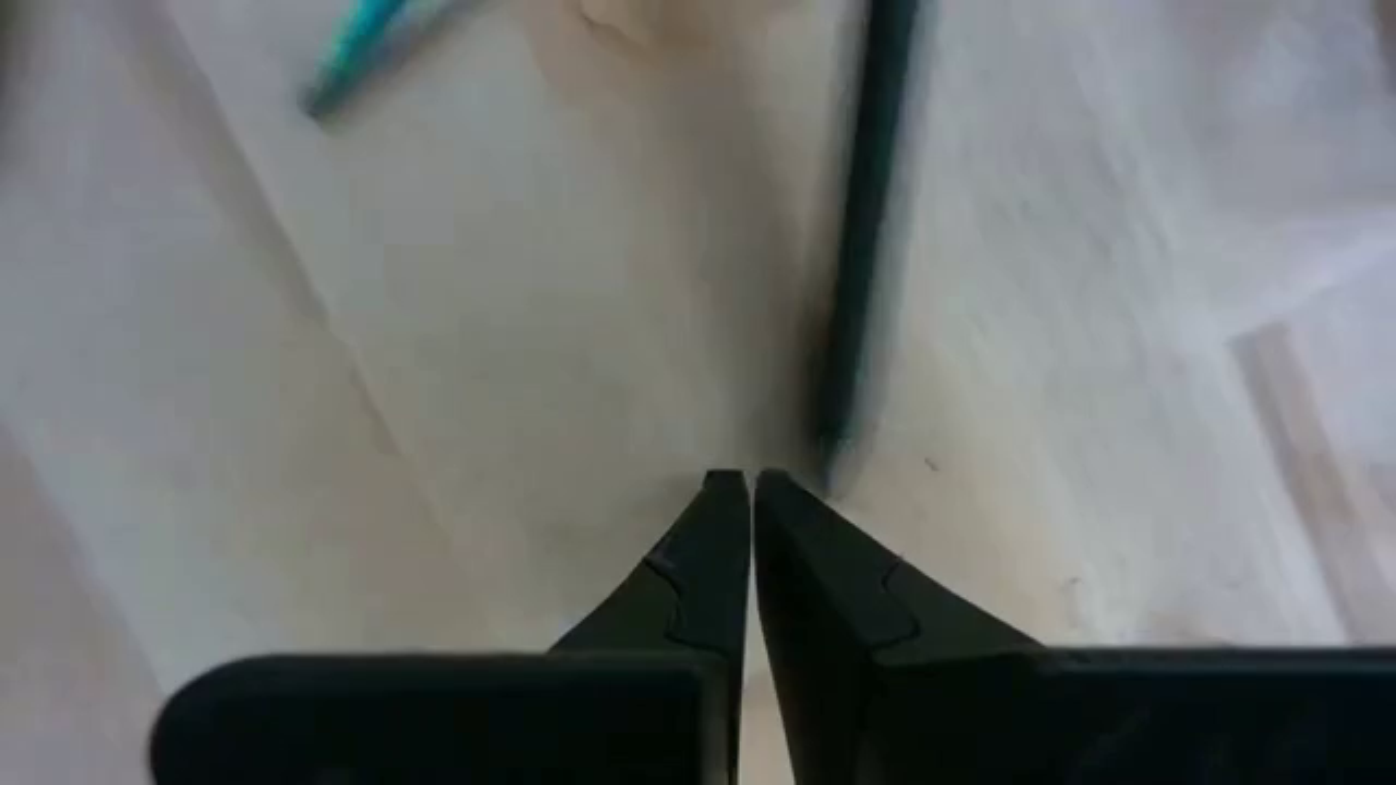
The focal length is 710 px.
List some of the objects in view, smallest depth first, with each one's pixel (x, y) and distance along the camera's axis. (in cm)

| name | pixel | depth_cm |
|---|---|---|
| teal pen | [352, 57] | 10.1 |
| black pen | [888, 44] | 11.2 |

